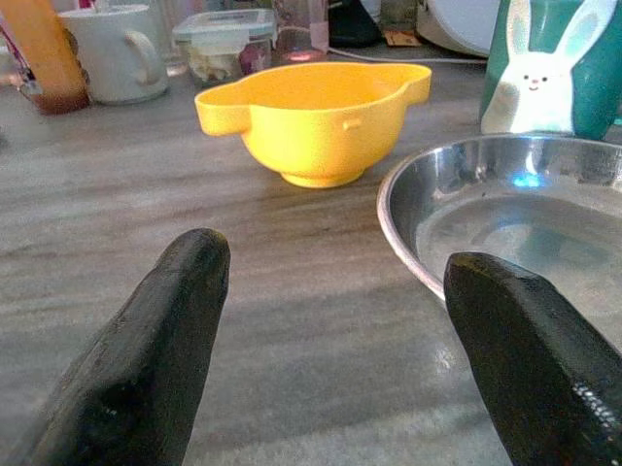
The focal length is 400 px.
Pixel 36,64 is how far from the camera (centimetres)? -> 38.0
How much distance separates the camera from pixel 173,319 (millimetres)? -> 65
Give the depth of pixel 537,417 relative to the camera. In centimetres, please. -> 6.5
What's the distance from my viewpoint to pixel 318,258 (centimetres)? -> 18.0
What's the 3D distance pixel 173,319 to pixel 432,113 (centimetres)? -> 30.7
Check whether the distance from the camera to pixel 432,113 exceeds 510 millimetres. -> no
